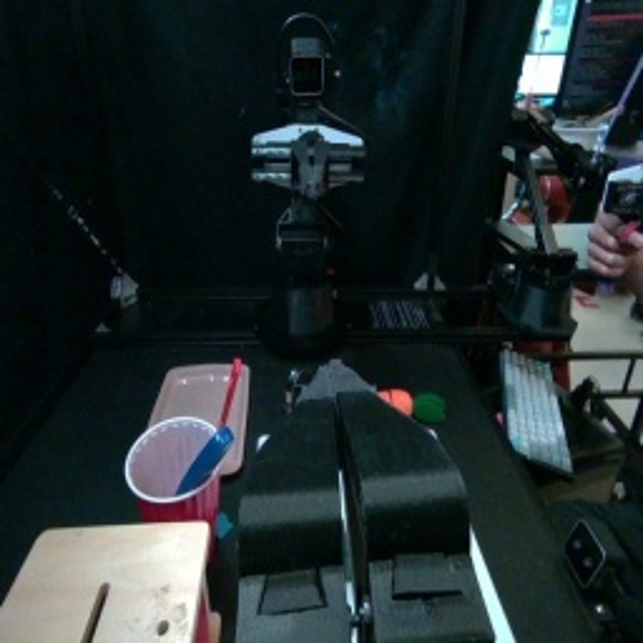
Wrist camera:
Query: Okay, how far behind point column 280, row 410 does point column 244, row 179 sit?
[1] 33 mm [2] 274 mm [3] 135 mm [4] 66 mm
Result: 2
